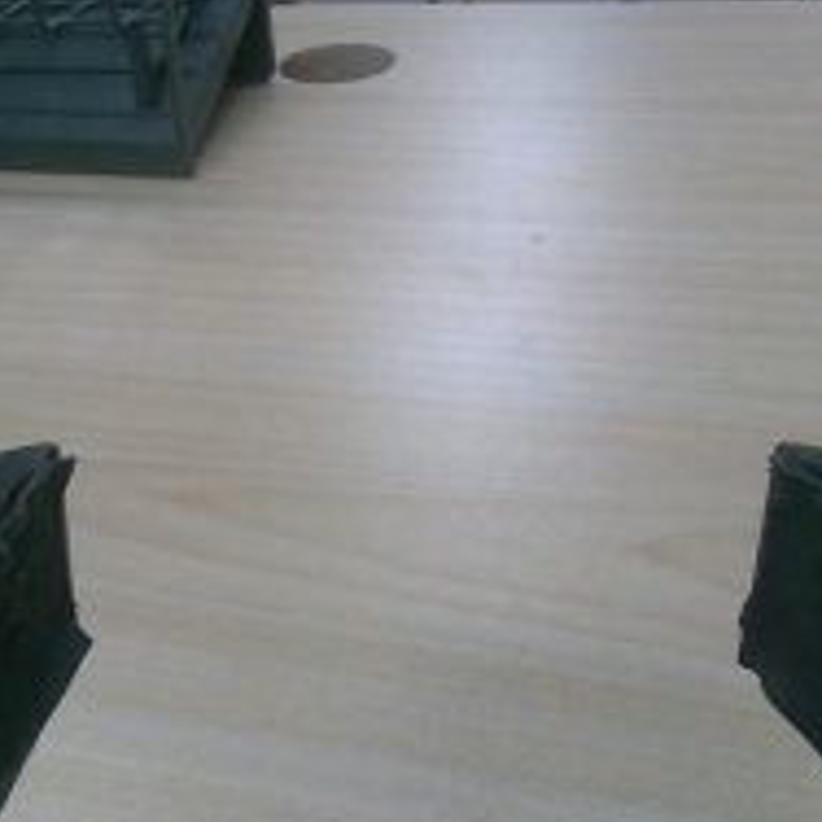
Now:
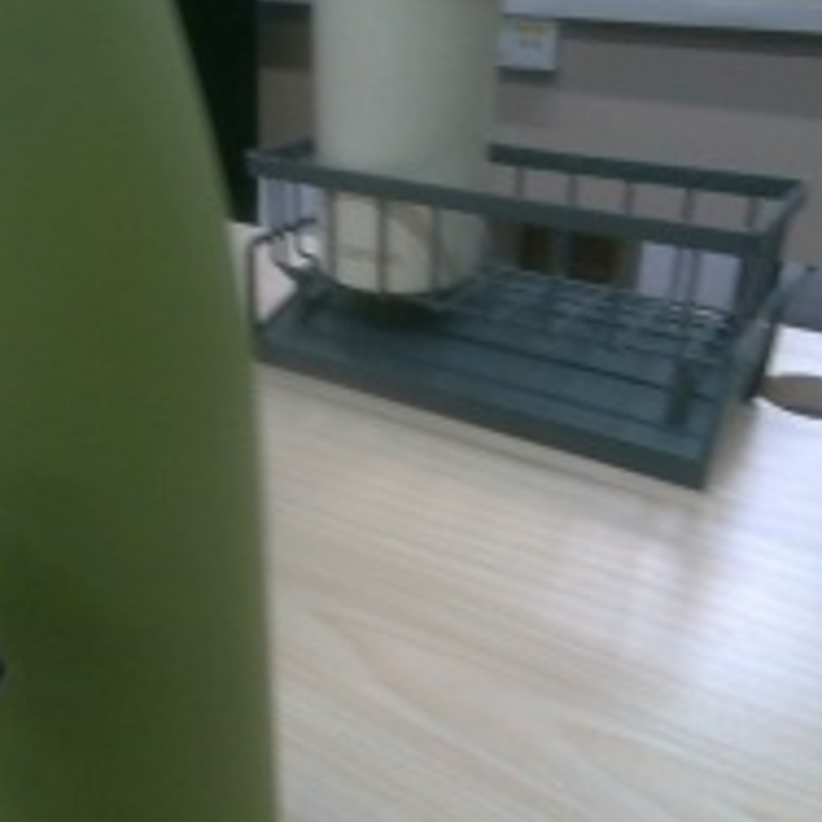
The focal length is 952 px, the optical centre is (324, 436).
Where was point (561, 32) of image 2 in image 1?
out of view
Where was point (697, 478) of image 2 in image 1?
[186, 167]
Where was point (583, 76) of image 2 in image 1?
out of view
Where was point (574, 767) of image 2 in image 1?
out of view
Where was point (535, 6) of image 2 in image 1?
out of view
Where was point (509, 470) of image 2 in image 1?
out of view
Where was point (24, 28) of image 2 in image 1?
moved
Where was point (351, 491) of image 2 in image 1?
out of view
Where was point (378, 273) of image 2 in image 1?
out of view
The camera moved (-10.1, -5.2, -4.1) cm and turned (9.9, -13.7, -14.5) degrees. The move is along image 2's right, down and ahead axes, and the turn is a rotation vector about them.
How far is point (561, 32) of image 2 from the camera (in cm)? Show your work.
In image 1: out of view, so can't triangulate
Estimated depth: about 158.7 cm
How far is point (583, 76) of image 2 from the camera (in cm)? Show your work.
In image 1: out of view, so can't triangulate
Estimated depth: about 159.8 cm
